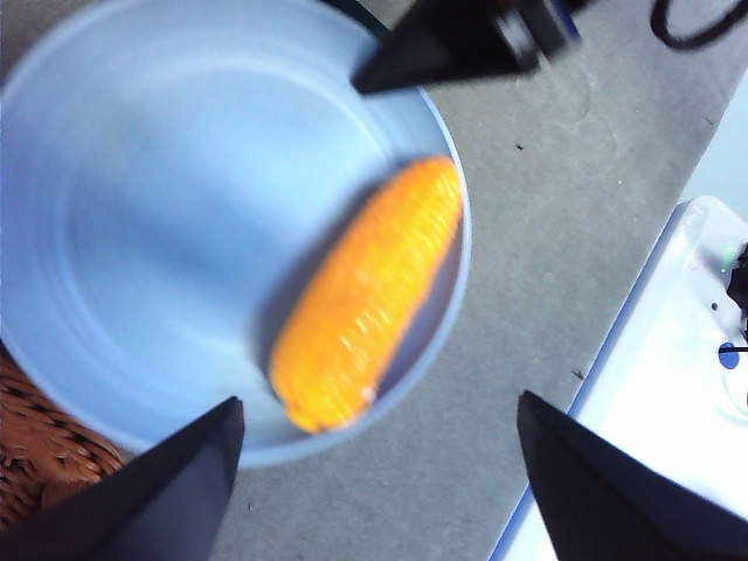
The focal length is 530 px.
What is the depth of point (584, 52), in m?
0.415
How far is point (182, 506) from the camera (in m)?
0.092
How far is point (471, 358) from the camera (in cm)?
34.2
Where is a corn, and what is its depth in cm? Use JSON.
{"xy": [368, 299], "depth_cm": 24.4}
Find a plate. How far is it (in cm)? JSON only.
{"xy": [153, 234], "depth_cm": 24.2}
